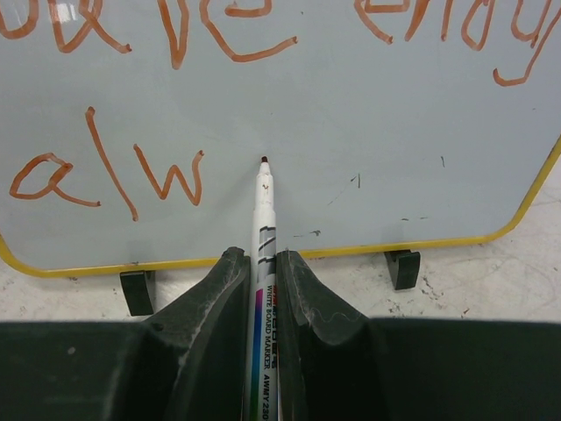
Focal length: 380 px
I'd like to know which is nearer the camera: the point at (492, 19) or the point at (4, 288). the point at (492, 19)
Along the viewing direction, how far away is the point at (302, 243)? 8.4 inches
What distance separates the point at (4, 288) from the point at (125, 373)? 9.6 inches
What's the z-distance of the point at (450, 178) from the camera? 7.8 inches
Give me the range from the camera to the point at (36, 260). 7.8 inches
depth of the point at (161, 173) 6.9 inches
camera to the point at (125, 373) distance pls 1.2 inches
